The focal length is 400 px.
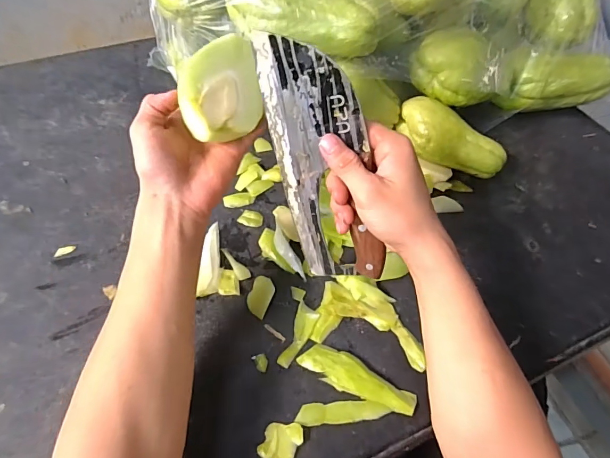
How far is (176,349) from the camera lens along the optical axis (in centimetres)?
30.1

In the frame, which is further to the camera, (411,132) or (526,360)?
(411,132)

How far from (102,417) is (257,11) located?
404mm

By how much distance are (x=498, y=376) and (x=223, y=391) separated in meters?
0.24

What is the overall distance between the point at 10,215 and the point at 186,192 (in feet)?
0.97

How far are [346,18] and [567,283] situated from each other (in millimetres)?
380

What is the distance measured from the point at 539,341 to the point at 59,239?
541 mm

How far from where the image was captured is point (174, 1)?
1.486 feet

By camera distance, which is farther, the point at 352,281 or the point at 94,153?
the point at 94,153

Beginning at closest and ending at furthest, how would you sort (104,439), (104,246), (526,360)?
(104,439) < (526,360) < (104,246)

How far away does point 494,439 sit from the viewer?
1.015ft

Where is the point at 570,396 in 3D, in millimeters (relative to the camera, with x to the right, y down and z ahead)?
(642, 404, 957)

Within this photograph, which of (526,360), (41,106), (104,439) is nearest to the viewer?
(104,439)

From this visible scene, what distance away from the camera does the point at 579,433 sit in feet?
3.08

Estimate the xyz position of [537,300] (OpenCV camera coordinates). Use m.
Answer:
(0.255, 0.078, 0.433)

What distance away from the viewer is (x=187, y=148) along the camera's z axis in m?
0.35

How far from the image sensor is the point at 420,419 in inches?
14.26

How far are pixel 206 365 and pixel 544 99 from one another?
1.866 feet

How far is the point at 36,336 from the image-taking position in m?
0.39

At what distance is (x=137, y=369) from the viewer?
284 mm

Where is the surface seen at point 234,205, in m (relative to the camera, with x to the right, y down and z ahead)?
(-0.090, -0.030, 0.506)

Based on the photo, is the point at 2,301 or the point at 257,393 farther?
the point at 2,301

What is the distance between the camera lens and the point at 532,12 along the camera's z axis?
1.756 feet
